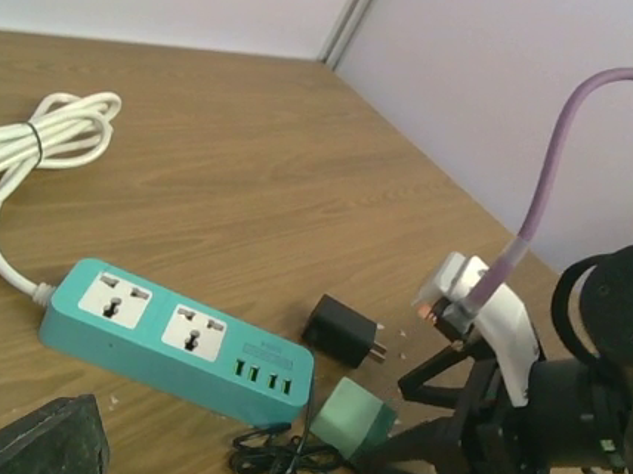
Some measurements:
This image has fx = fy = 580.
With the gripper held still, toward which side of the image should the teal power strip be moved to come in line with it? right
With the plug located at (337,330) as the goal, is the required motion of the teal power strip to the left or to the right in the image? right
If we drive the gripper forward 20 inches, do the fingertips stop short of the point where they'd be even with the teal power strip? Nope.
Moving forward 20 inches, would the gripper's fingertips go farther than the plug? Yep.
